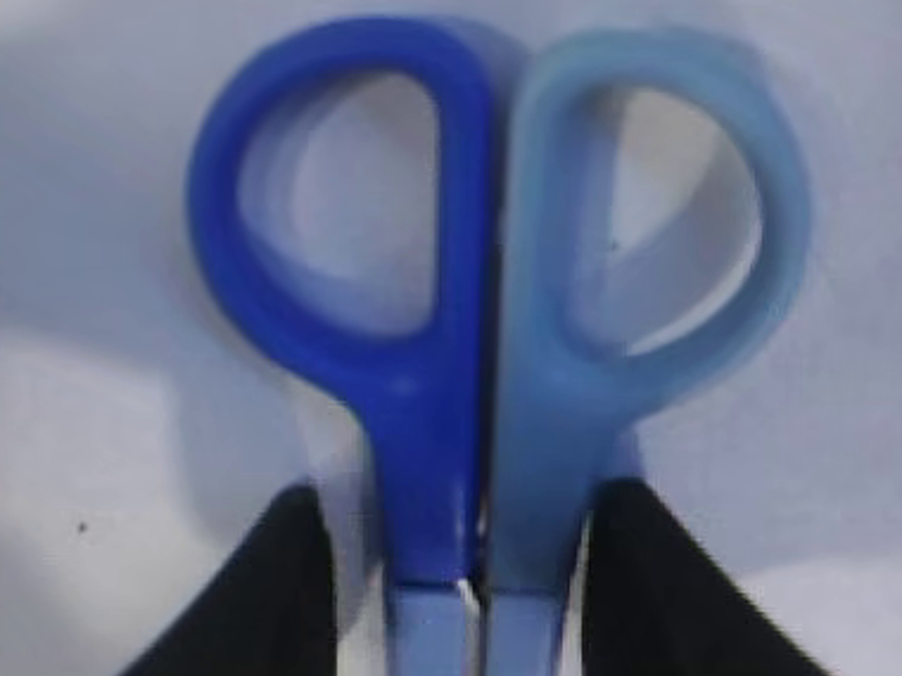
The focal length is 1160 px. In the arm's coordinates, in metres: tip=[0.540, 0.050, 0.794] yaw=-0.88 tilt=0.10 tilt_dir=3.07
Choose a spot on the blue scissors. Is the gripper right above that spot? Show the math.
Blue scissors: pixel (494, 413)
Where the gripper would land: (454, 520)
Error right in the picture ≈ 0.004 m
Error up in the picture ≈ 0.017 m
Picture right, in the arm's axes = (cos(yaw), sin(yaw)) = (cos(-0.88), sin(-0.88)) = (0.637, -0.771)
Picture up, in the arm's axes = (-sin(yaw), cos(yaw)) = (0.771, 0.637)
Move = error right · picture right + error up · picture up = 0.004 · (0.637, -0.771) + 0.017 · (0.771, 0.637) = (0.016, 0.008) m
New position = tip + move = (0.540, 0.050) + (0.016, 0.008) = (0.556, 0.058) m
Length of the move = √(0.016² + 0.008²) = 0.018 m
Lined up (within 0.02 m)? 0.018 < 0.02, so yes
